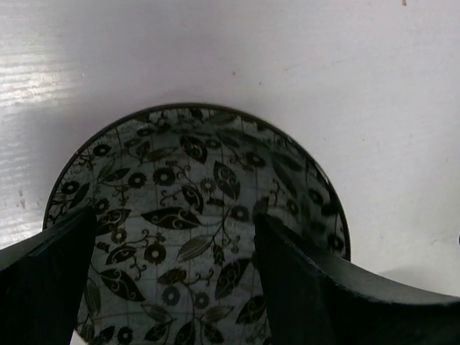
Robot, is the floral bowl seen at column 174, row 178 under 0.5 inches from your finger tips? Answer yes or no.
No.
